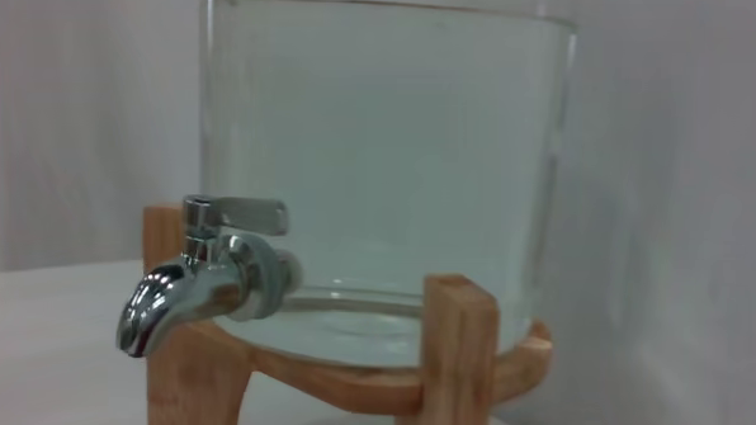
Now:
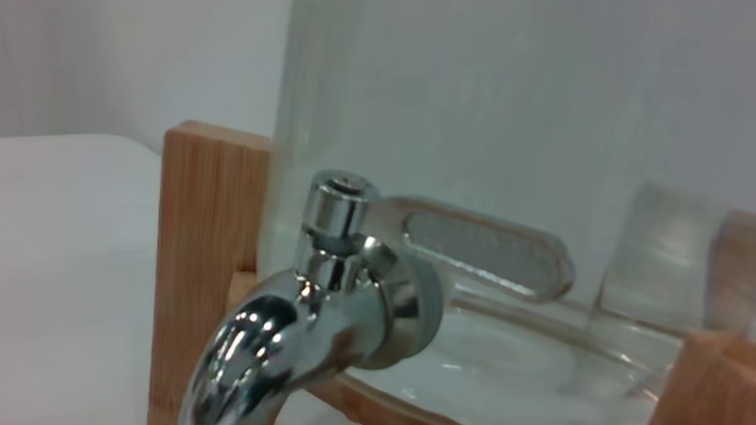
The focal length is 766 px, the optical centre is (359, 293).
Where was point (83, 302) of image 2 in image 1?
[126, 367]
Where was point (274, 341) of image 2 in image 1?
[167, 288]
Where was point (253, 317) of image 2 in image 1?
[155, 277]
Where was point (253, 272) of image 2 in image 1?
hidden
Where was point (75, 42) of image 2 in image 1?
[138, 190]
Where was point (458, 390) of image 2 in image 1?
[315, 339]
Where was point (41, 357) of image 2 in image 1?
[89, 400]
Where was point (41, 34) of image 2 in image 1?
[114, 189]
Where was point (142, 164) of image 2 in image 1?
hidden
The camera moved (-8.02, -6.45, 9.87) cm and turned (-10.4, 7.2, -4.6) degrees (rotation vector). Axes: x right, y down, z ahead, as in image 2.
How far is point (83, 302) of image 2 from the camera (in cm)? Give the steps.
In image 1: (126, 367)
Lens distortion: small
Corrected for the turn = (126, 367) rotated by (10.4, -7.2, 4.6) degrees = (16, 204)
Disparity in y = 204 - 302 = -98 px
Pixels from centre = 204 - 293 = -89 px
Depth = (focal length · move down - pixels from centre · move ahead) / disparity = (766 · (-6.45) - (-89) · 9.87) / (-98) = (-4940.7 - (-878.43)) / (-98) = -4062.27 / (-98) = 41.5 cm
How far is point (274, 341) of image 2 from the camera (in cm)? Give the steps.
In image 1: (167, 288)
Lens distortion: small
Corrected for the turn = (167, 288) rotated by (10.4, -7.2, 4.6) degrees = (62, 123)
Disparity in y = 123 - 341 = -218 px
Pixels from centre = 123 - 293 = -170 px
Depth = (focal length · move down - pixels from centre · move ahead) / disparity = (766 · (-6.45) - (-170) · 9.87) / (-218) = (-4940.7 - (-1677.9)) / (-218) = -3262.8 / (-218) = 15.0 cm
